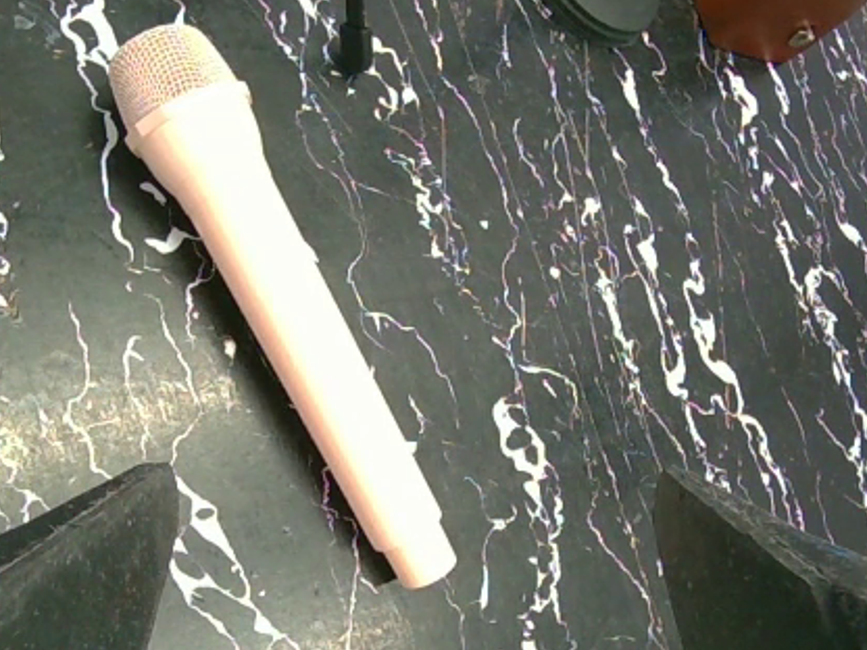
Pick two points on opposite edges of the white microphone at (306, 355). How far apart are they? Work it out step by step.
True span: about 23.2 cm
Edges: (145, 32), (423, 587)
Span in pixels = sqrt((423 - 145)^2 + (587 - 32)^2) = 621 px
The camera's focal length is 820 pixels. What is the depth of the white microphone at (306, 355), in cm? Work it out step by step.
Depth = focal length * true span / span in pixels = 820 * 23.2 / 621 = 30.6 cm
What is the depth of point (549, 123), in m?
0.46
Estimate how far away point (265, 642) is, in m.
0.31
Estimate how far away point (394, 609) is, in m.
0.34
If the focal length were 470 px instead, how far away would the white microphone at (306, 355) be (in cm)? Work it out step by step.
Depth = focal length * true span / span in pixels = 470 * 23.2 / 621 = 17.6 cm
